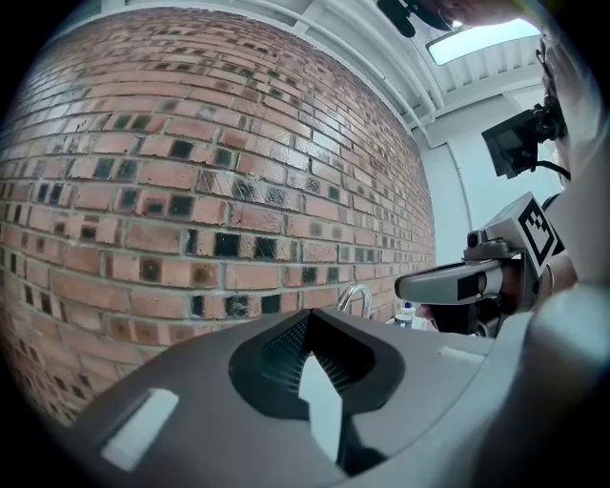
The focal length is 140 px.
Input: Depth reading at the surface at (217, 128)? Answer in a sentence.
Output: From the viewpoint of this photo, the surface at (217, 128) is 9.6 inches away.
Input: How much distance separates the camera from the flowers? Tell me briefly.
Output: I can't see the flowers here.
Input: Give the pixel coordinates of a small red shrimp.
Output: I can't see the small red shrimp here.
Input: What's the distance from my viewpoint to the surface at (213, 210)? Answer in a sentence.
Output: The distance between the lens and the surface at (213, 210) is 9.6 inches.
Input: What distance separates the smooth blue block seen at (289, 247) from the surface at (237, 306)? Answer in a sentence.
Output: No smooth blue block in view, so I can't say.
Input: What's the camera depth reading for the faucet? Tell me briefly.
Output: Measured from the camera, the faucet is 11.8 inches away.
